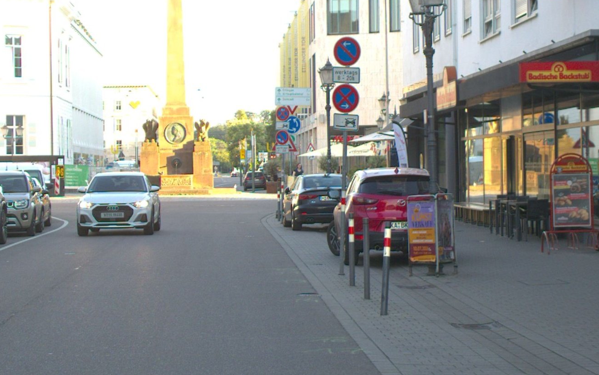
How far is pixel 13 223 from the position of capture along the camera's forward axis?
32400 mm

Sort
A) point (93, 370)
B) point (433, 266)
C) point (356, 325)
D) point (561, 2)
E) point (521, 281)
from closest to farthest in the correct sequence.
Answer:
point (93, 370) < point (356, 325) < point (521, 281) < point (433, 266) < point (561, 2)

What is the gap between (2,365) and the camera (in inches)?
489

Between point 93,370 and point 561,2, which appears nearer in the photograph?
point 93,370

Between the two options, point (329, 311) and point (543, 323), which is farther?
point (329, 311)

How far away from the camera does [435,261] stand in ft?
73.9

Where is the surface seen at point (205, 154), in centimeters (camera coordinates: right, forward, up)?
(-472, 7801, 164)

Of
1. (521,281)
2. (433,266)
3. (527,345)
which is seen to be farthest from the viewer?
(433,266)

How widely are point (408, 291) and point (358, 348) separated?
640 centimetres

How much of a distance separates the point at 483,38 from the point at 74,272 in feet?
69.2

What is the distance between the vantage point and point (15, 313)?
16688 millimetres

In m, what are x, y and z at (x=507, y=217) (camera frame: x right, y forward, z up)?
(4.50, 34.02, -0.65)

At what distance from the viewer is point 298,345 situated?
14.0m

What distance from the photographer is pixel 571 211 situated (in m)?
26.7

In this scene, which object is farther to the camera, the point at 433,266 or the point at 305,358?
the point at 433,266

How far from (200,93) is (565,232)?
2081 inches

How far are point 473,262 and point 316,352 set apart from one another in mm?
12158

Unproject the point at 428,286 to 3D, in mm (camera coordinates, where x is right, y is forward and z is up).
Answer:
(1728, 21096, -1327)

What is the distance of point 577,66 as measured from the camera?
26.3 meters

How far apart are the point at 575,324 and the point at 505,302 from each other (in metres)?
2.56

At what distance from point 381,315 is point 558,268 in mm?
7383

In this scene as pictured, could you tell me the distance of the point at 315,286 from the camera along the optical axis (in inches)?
809

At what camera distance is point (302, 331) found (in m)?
15.0
